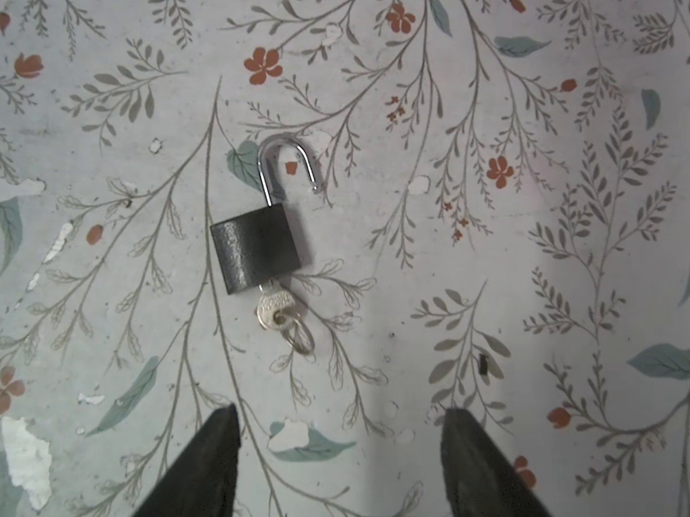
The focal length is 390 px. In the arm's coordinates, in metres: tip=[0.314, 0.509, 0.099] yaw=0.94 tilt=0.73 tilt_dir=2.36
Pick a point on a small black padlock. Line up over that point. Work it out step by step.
Small black padlock: at (254, 241)
Spot straight below the gripper: (314, 379)
Gap right in the image: about -0.026 m
Gap up in the image: about 0.053 m
Image right, in the arm's axes = (cos(yaw), sin(yaw)) = (cos(0.94), sin(0.94)) = (0.590, 0.808)
Image up, in the arm's axes = (-sin(yaw), cos(yaw)) = (-0.808, 0.590)
Move = gap right * image right + gap up * image up = -0.026 * (0.590, 0.808) + 0.053 * (-0.808, 0.590) = (-0.058, 0.010) m
New position = tip + move = (0.314, 0.509) + (-0.058, 0.010) = (0.256, 0.519) m
Length of the move = sqrt((-0.058)^2 + 0.010^2) = 0.059 m
Already lined up (within 0.02 m)? 0.059 >= 0.02, so no
